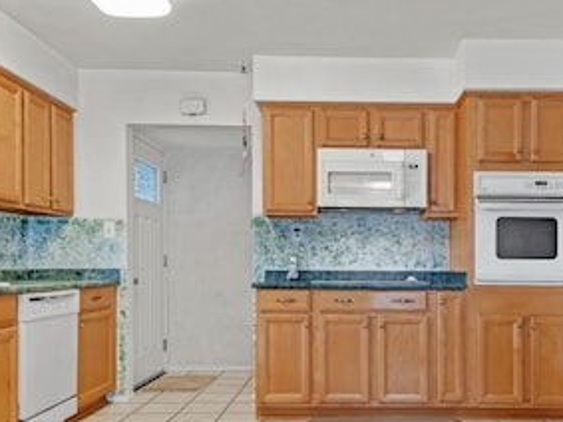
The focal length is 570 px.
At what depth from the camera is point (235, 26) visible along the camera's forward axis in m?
3.66

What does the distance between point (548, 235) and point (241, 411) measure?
2.41 metres

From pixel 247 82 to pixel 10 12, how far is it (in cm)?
159

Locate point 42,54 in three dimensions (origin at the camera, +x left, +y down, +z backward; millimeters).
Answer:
(1553, -1018, -4142)

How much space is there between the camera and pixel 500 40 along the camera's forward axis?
3.67 m

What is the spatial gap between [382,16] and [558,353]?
2378 millimetres

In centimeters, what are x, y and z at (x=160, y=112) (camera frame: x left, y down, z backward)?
(89, -73, -458)

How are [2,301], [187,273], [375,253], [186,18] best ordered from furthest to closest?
1. [187,273]
2. [375,253]
3. [186,18]
4. [2,301]

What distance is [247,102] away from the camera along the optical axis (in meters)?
4.53

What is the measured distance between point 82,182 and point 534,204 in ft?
10.8

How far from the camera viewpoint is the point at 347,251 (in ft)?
14.0

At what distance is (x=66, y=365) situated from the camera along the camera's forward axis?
3.63 m

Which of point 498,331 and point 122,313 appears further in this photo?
point 122,313

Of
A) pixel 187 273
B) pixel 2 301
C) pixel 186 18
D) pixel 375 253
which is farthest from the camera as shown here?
pixel 187 273

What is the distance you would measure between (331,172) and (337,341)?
116cm

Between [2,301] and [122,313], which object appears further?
[122,313]

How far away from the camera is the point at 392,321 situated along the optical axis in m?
3.66

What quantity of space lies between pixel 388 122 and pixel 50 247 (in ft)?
8.83

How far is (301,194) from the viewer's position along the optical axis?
4039mm

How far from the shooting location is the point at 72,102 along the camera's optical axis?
14.9 feet

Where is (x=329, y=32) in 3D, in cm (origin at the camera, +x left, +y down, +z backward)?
(-32, -111, -368)

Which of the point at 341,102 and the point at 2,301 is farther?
the point at 341,102

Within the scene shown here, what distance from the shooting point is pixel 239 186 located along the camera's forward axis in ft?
18.5
